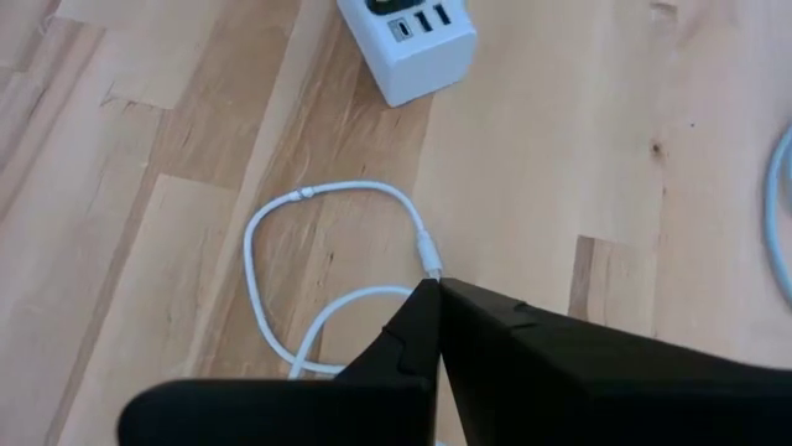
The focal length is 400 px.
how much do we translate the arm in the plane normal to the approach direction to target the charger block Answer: left by 1 millimeter; up by 70 millimeters
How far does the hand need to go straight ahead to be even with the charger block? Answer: 111 millimeters
